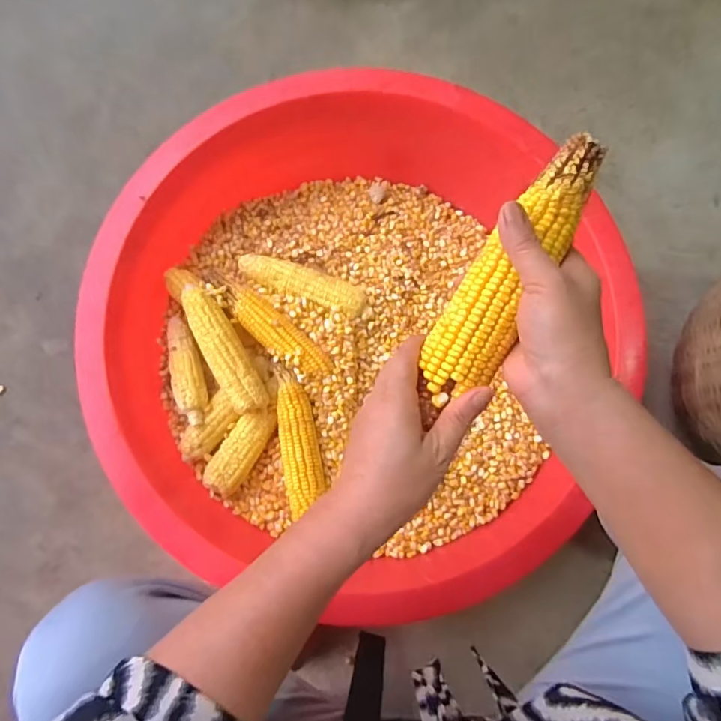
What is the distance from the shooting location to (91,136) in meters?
0.812

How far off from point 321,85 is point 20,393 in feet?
2.143

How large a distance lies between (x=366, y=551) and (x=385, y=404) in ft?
0.301

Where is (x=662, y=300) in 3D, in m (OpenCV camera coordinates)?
(0.507, -0.101, 0.787)

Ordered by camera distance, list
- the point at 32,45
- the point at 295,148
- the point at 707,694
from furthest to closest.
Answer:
the point at 32,45 → the point at 295,148 → the point at 707,694

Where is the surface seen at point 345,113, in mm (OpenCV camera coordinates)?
(-21, -352, 668)

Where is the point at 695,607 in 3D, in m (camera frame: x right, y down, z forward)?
(0.177, 0.131, 0.248)

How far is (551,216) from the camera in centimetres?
29.8

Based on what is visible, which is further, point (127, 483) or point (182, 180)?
point (182, 180)

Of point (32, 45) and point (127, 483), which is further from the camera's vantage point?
point (32, 45)

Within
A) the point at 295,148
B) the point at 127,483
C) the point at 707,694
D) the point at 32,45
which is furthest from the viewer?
the point at 32,45

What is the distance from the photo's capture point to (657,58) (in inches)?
33.85

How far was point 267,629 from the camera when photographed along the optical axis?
10.35 inches

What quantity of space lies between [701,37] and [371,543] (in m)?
1.106

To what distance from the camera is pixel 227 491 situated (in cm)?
60.8

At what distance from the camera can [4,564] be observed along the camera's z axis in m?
0.708

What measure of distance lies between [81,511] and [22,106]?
686mm

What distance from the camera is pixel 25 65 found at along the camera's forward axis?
0.796 metres

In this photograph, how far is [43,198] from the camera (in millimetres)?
801

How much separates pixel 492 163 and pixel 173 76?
55.4 centimetres

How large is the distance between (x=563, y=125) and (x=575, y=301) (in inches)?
27.78

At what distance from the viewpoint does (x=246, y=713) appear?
259 millimetres
